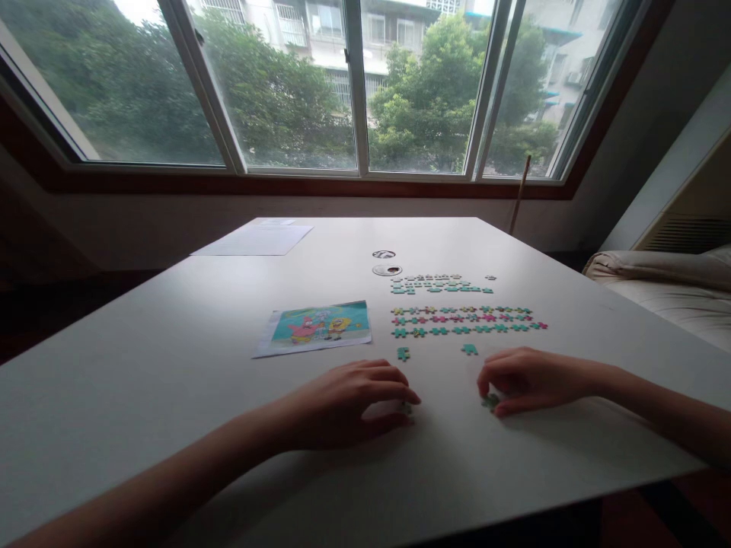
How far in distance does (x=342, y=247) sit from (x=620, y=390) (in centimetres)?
74.3

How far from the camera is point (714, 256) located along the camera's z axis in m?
0.917

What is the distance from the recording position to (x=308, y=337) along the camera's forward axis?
36.0 cm

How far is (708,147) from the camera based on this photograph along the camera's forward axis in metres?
0.812

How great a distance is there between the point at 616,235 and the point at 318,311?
213.4 cm

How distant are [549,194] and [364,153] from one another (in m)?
1.400

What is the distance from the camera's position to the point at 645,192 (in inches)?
44.02

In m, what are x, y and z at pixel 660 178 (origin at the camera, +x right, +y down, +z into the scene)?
(1.743, -0.765, 1.030)

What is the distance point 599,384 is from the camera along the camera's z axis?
182 mm

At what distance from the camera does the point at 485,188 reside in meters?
1.433

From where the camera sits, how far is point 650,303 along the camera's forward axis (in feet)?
2.653

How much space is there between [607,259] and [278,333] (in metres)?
1.683

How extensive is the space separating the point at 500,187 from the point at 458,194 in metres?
0.323

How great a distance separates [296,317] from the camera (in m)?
0.403

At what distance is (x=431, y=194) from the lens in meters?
1.462

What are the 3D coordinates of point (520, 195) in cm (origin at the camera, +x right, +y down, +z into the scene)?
(112.0, -76.4, 148.3)

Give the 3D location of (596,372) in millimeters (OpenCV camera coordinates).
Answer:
(220, 126, 186)
